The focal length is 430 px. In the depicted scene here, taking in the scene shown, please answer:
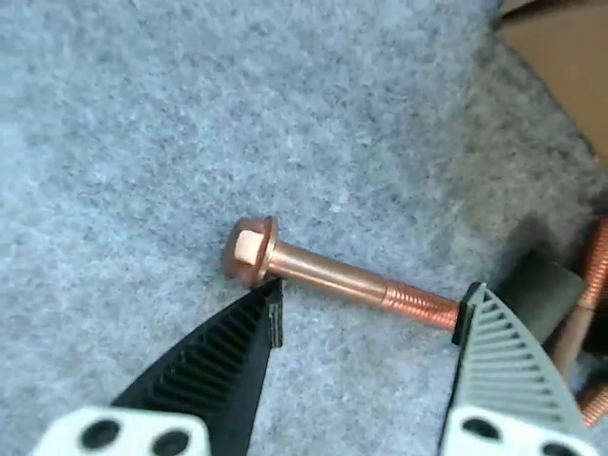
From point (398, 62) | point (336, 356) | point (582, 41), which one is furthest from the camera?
point (336, 356)

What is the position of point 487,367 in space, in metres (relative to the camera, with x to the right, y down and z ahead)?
(0.038, 0.029, 0.088)

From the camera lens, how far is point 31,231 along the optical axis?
110mm

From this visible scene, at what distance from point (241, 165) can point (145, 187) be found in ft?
0.08

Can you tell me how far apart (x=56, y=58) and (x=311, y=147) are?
6.4 centimetres

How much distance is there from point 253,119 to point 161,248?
4.2 centimetres

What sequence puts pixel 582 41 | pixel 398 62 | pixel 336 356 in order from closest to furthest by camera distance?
pixel 582 41 < pixel 398 62 < pixel 336 356

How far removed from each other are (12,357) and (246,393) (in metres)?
0.07

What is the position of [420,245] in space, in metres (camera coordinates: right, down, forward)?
(0.034, 0.005, 0.126)

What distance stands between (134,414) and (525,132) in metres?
0.12

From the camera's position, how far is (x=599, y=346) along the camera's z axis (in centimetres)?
13.3

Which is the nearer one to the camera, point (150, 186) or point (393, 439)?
point (150, 186)

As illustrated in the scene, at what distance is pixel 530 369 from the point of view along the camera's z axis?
0.09 meters

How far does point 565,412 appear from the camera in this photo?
0.08 metres

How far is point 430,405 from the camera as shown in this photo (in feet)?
0.47

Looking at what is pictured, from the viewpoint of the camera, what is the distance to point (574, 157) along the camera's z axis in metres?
0.12

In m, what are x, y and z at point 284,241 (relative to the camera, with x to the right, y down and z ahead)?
(-0.006, 0.004, 0.120)

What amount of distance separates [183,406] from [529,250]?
0.11 metres

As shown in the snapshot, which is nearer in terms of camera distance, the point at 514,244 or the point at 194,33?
the point at 194,33

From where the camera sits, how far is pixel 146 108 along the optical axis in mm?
106

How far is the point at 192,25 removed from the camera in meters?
0.10

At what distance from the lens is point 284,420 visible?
5.37 inches

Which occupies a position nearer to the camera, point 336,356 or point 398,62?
point 398,62
